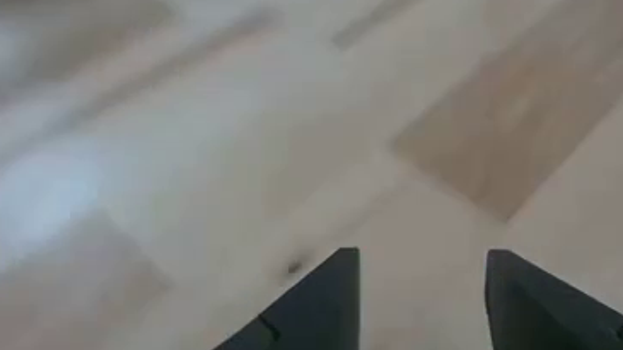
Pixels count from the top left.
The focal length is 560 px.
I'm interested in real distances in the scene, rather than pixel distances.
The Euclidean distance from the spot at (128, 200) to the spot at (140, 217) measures 0.3 inches.
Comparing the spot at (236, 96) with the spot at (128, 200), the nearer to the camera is the spot at (128, 200).
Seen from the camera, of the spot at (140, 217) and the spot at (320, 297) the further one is the spot at (140, 217).
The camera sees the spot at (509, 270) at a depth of 3.6 inches.
